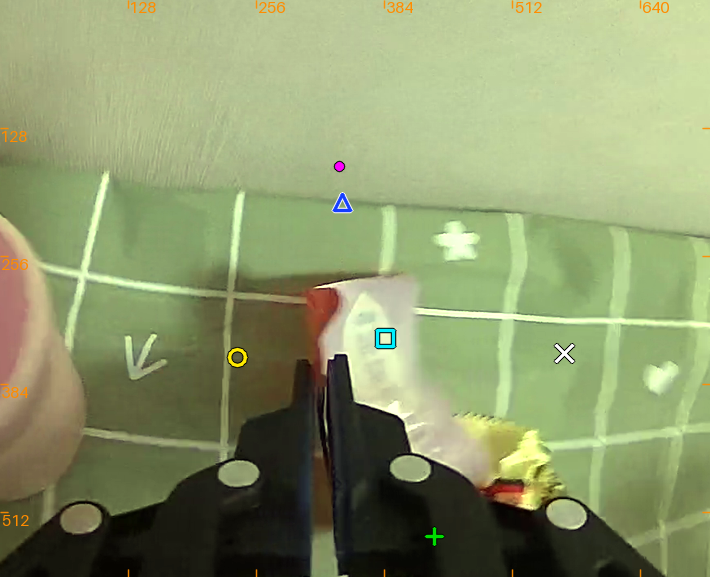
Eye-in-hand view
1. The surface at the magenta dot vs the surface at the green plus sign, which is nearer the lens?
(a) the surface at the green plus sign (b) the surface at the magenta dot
a
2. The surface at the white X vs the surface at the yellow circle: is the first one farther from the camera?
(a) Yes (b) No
a
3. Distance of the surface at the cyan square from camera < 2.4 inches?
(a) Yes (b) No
b
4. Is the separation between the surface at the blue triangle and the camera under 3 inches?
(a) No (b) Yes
a
